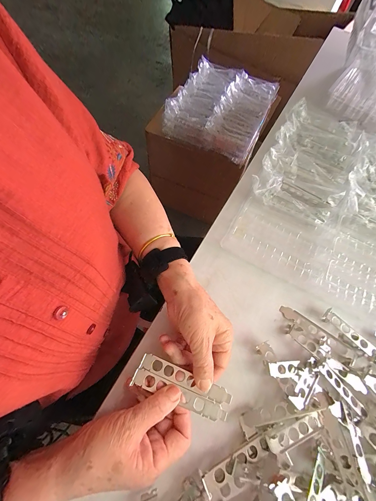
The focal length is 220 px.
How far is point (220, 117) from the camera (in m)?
0.82
